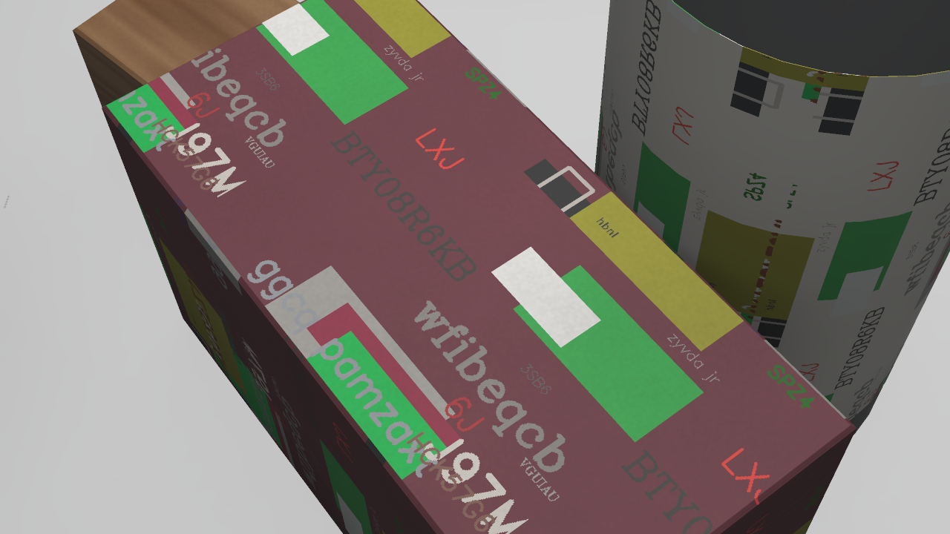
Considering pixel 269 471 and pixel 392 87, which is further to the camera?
pixel 269 471

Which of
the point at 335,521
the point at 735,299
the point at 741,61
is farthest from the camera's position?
the point at 335,521

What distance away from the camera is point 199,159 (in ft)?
0.79

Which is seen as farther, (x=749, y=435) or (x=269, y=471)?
(x=269, y=471)

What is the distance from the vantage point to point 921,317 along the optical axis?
0.31 metres

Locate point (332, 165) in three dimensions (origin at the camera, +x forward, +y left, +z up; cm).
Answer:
(24.0, 2.6, 1.8)

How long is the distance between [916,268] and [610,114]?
0.195 feet

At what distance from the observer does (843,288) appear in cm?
22.7

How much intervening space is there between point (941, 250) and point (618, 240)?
0.06 metres

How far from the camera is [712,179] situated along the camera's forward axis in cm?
21.1

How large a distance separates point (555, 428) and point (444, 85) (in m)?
0.07

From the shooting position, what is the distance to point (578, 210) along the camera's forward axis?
0.767 feet

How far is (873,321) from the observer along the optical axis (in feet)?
0.79

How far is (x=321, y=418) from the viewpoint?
23.1cm

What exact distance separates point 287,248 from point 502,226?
0.04 m

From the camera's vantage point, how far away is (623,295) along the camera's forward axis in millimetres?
224

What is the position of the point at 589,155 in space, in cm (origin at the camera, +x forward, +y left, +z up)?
(33.9, -2.9, 2.8)

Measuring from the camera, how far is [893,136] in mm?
192

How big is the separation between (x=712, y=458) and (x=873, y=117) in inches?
2.27

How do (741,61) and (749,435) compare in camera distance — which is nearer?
(741,61)

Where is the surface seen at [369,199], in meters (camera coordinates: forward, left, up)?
(0.236, 0.019, 0.012)

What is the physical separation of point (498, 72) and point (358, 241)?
13.6cm

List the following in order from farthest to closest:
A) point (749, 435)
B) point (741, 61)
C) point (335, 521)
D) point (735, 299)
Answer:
point (335, 521)
point (735, 299)
point (749, 435)
point (741, 61)
